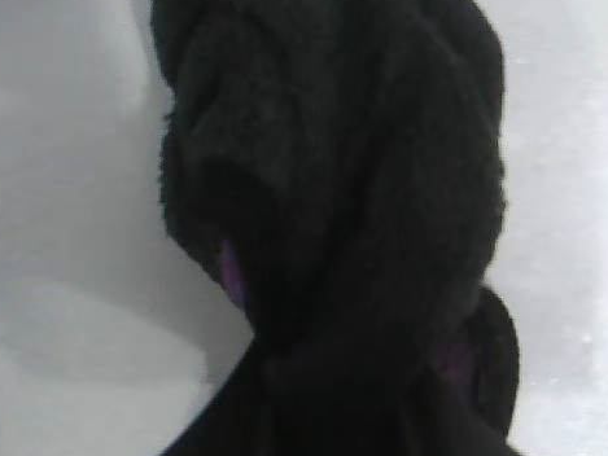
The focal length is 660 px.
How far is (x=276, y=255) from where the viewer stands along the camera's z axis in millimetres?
86

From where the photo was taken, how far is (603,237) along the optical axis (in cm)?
13.4

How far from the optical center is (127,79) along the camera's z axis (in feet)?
0.405

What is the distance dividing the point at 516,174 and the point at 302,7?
6.9 centimetres

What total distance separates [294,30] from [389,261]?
0.031m

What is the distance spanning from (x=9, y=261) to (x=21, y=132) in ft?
0.085

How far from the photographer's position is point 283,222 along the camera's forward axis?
0.084 metres

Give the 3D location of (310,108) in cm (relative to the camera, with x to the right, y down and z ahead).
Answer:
(0.1, -1.5, 8.1)

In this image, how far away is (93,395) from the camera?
141 mm

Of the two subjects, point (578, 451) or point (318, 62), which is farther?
point (578, 451)

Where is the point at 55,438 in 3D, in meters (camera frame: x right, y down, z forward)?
(-0.052, 0.044, 0.144)

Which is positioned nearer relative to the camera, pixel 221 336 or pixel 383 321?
pixel 383 321

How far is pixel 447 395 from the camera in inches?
3.64

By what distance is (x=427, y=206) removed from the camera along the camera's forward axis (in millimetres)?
82

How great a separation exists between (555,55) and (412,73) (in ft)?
0.191

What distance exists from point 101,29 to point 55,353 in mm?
66

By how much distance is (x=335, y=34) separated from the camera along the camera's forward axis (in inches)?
3.26

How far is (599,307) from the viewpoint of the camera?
0.137 metres

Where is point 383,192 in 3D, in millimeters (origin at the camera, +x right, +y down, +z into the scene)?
(10, -4, 82)

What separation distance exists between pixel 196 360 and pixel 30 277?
37 mm

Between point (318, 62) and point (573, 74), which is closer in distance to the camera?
point (318, 62)
